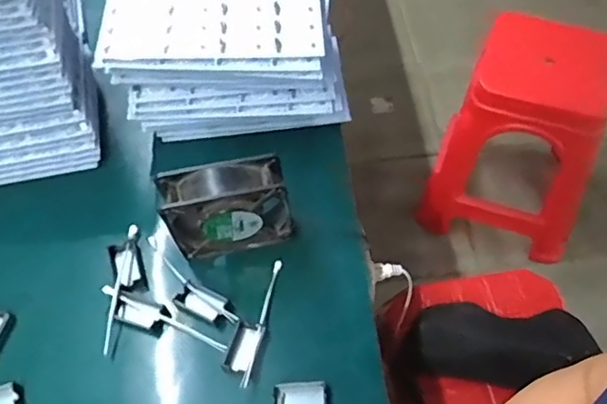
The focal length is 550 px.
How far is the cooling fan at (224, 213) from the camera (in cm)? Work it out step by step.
Opposite edges: (160, 217), (287, 192)
Physical size ≈ 13.3 cm
Size in the image = √((287 − 160)² + (217 − 192)²) = 129 px
Depth = focal length × physical size ÷ size in the image = 550 × 13.3 ÷ 129 = 56.7 cm
